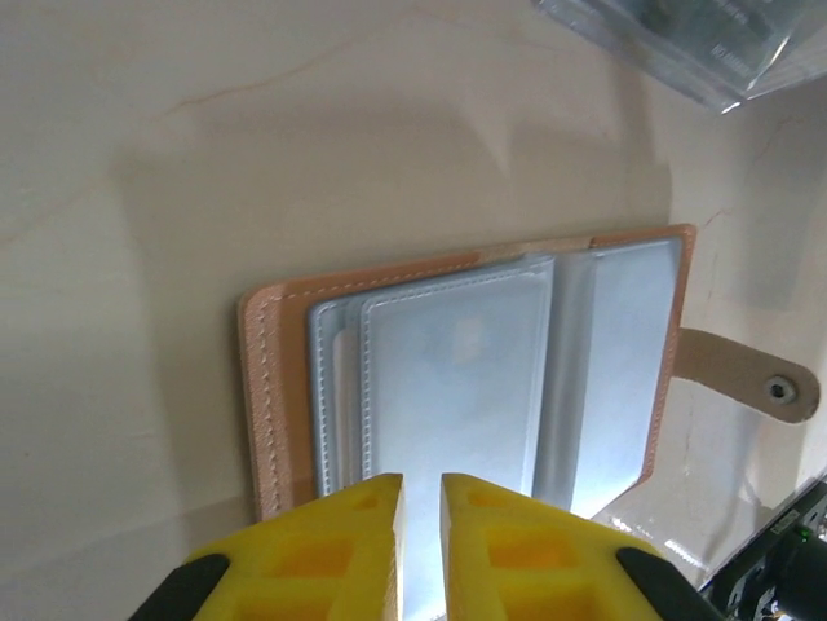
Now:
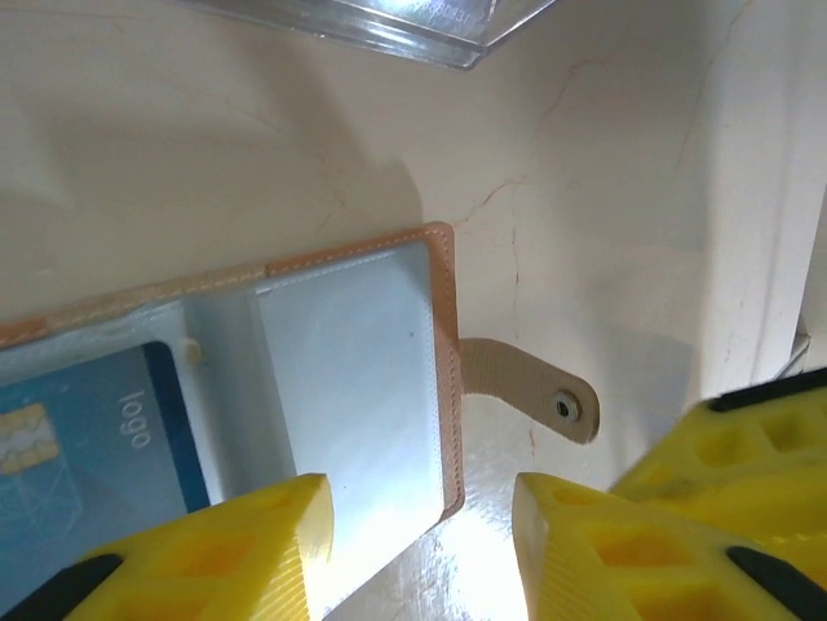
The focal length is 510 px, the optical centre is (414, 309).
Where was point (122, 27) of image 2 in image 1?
[560, 62]
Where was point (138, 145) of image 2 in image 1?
[548, 142]
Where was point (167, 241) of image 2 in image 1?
[545, 212]
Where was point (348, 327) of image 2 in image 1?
[630, 299]
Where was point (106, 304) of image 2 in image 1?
[508, 250]
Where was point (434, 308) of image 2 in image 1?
[672, 299]
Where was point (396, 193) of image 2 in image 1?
[661, 204]
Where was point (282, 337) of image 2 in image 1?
[599, 296]
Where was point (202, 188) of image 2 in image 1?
[569, 178]
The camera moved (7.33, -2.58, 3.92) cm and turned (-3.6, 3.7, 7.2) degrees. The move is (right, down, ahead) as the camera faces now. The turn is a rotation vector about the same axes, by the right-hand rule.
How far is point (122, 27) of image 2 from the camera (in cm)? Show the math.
Same point in image 1: (560, 62)
Lens distortion: small
Without the rotation = (560, 62) rotated by (3.6, -3.7, -7.2) degrees = (495, 10)
Parallax in x = 495 - 122 = 373 px
Pixels from centre = 495 - 414 = 81 px
Depth = (focal length · move right - pixels from centre · move ahead) / parallax = (510 · 7.33 - 81 · 3.92) / 373 = (3738.3 - 317.52) / 373 = 3420.78 / 373 = 9.2 cm
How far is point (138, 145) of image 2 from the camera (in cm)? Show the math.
Same point in image 1: (548, 142)
Lens distortion: small
Without the rotation = (548, 142) rotated by (3.6, -3.7, -7.2) degrees = (492, 95)
Parallax in x = 492 - 138 = 354 px
Pixels from centre = 492 - 414 = 78 px
Depth = (focal length · move right - pixels from centre · move ahead) / parallax = (510 · 7.33 - 78 · 3.92) / 354 = (3738.3 - 305.76) / 354 = 3432.54 / 354 = 9.7 cm
